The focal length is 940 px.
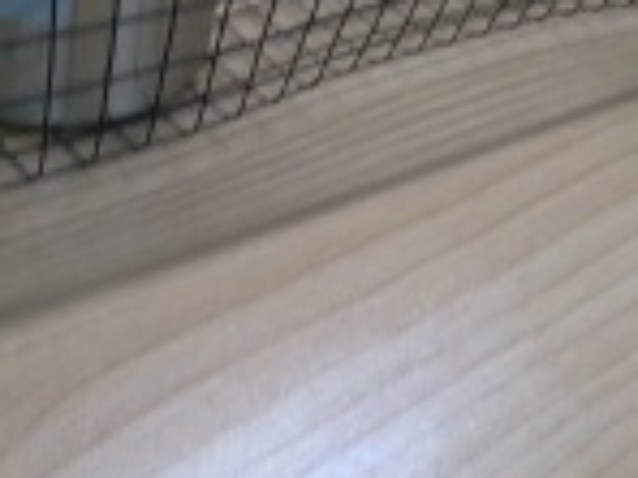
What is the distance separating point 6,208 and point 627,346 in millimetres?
137

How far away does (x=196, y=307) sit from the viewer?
0.615 ft

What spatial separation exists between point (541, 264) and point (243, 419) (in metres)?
0.087

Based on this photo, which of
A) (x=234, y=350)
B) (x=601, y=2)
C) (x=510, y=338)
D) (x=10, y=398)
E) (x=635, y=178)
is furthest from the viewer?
(x=601, y=2)

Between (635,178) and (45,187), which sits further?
(635,178)

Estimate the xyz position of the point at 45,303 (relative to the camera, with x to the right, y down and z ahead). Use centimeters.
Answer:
(-5.4, 1.3, 17.9)

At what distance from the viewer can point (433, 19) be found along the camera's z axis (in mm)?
291

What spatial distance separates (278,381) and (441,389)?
3.3 centimetres

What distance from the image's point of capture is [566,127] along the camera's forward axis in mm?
267

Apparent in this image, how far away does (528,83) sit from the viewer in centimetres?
27.8

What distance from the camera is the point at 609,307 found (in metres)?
0.217

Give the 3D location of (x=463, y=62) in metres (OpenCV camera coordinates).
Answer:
(0.040, -0.050, 0.279)

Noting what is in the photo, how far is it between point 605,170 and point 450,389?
96mm

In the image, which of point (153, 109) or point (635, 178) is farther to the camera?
point (635, 178)

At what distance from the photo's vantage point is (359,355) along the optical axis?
189 millimetres

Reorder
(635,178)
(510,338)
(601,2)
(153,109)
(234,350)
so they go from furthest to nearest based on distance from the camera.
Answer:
(601,2) → (635,178) → (153,109) → (510,338) → (234,350)

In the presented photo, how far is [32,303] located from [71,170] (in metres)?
0.041

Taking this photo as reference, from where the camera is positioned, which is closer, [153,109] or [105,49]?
[105,49]

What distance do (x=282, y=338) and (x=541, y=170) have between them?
0.096 metres

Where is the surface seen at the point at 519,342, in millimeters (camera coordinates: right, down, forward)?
(42, 22, 202)

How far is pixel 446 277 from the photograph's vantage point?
0.694 ft

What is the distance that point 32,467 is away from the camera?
0.502 feet

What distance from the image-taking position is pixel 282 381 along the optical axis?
17.9cm
